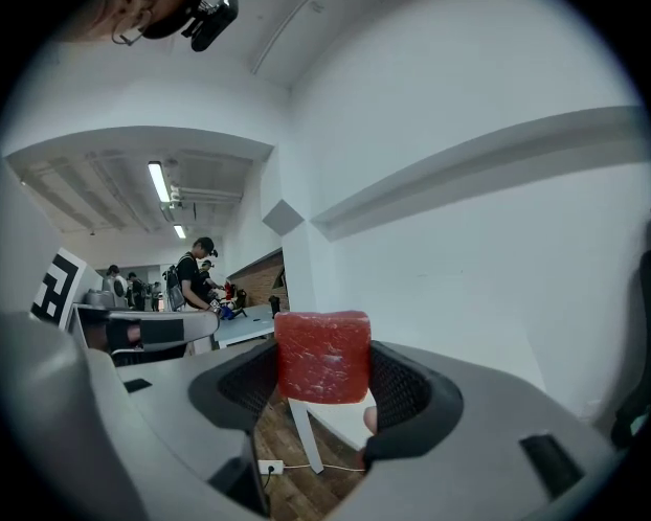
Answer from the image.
The spot at pixel x=406, y=247 — depth?
1. 18.0in
2. 11.5in
3. 28.1in
Answer:
3
So how far away from us is the spot at pixel x=192, y=184 in this picture?
1. 170.3in
2. 96.1in
3. 301.9in
Answer:
2
Which sits in front relative to the camera, the spot at pixel x=263, y=167 or the spot at pixel x=234, y=258?
1. the spot at pixel x=234, y=258
2. the spot at pixel x=263, y=167
Answer:
2
How much distance separates the camera from the spot at pixel x=351, y=307?
1. 23.5in
2. 66.3in
3. 39.5in
Answer:
3
What depth would a depth sensor at the camera report for the spot at pixel x=394, y=339?
1. 17.4in
2. 30.0in
3. 10.0in
Answer:
2
What depth would a depth sensor at the camera report for the spot at pixel x=318, y=385?
1. 5.9in
2. 2.4in
3. 1.5in
4. 3.8in
Answer:
4
